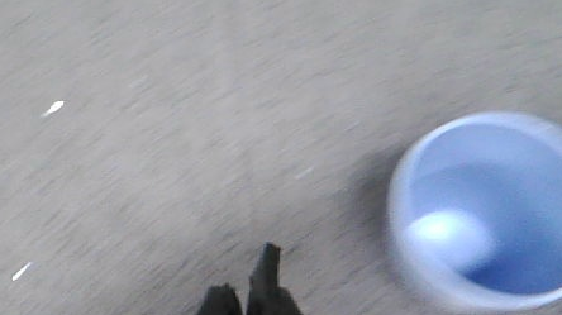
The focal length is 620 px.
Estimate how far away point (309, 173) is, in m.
0.362
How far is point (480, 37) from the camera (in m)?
0.378
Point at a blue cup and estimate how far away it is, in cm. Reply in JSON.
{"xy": [503, 211], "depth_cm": 30.6}
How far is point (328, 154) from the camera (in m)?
0.365
